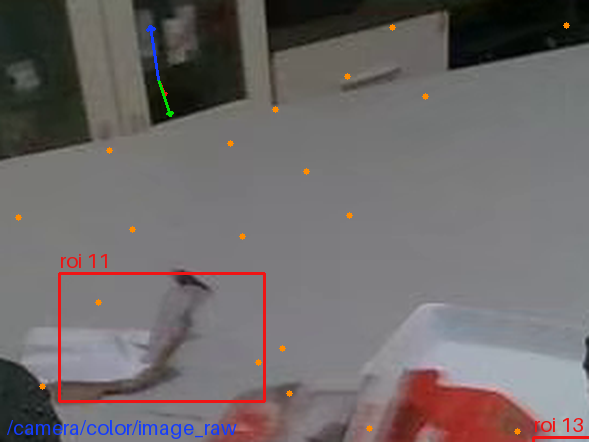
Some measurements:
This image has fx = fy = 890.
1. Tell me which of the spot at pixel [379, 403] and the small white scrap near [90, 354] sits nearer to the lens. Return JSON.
{"estimate": "spot at pixel [379, 403]"}
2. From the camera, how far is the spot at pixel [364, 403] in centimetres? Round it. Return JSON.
{"estimate_cm": 26}
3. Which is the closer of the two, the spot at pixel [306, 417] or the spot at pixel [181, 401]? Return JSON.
{"estimate": "spot at pixel [306, 417]"}
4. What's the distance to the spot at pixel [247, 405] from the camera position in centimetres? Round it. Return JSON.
{"estimate_cm": 29}
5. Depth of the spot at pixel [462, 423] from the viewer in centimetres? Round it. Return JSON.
{"estimate_cm": 23}
